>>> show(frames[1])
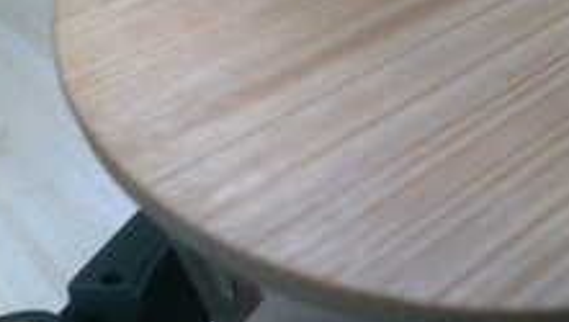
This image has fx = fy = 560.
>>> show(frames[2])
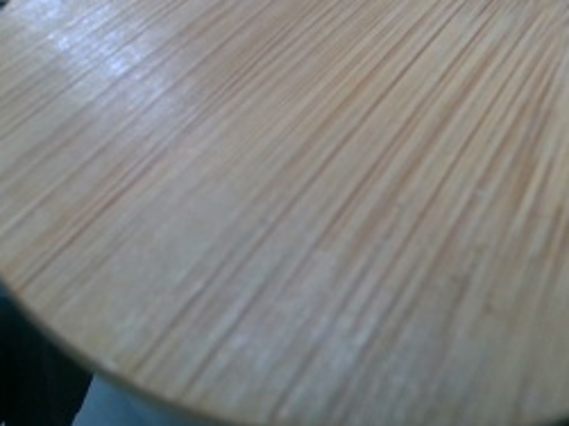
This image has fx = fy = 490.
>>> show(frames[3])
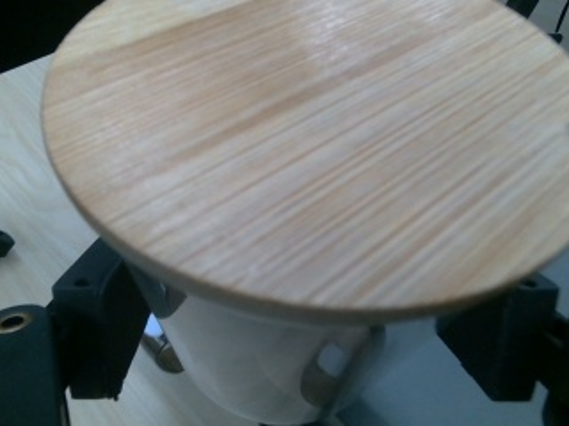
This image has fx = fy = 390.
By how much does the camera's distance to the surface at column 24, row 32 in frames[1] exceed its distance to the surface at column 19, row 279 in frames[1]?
~57 millimeters
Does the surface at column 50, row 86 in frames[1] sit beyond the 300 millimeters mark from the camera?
No
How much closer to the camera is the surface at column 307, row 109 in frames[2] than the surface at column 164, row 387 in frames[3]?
175 millimeters
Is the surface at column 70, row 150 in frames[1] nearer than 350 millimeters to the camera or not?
Yes
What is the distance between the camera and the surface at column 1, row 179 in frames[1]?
~148 millimeters
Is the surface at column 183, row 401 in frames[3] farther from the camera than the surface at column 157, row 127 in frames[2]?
Yes
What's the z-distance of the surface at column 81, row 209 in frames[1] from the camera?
~140 millimeters
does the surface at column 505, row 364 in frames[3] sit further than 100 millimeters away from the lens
No
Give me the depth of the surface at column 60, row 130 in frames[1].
~158 millimeters
